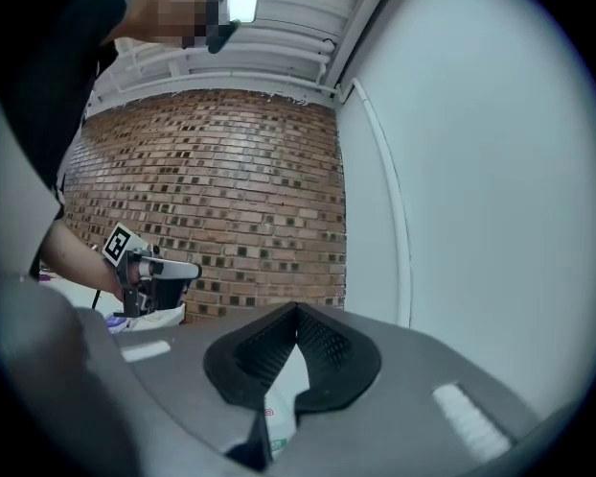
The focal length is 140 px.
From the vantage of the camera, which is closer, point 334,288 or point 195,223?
point 195,223

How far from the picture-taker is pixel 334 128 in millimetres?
990

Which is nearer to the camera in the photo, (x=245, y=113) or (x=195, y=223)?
(x=195, y=223)

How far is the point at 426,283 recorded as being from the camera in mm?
338

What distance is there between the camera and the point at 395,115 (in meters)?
0.43

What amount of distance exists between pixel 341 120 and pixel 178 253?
144.7 cm

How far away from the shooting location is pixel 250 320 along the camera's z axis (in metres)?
0.08

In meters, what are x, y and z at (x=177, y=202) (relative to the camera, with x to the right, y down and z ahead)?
(-0.659, -0.193, 0.642)

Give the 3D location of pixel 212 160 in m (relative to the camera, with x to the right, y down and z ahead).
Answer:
(-0.513, -0.459, 0.720)

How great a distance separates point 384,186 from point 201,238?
0.89 metres

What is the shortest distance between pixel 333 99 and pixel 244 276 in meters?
1.74

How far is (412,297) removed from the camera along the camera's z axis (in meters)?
0.38

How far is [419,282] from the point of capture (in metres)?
0.36

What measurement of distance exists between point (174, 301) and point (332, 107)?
169.0 cm

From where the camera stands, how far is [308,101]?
993 mm

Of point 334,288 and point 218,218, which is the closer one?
point 218,218

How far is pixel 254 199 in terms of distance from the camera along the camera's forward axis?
0.75 m
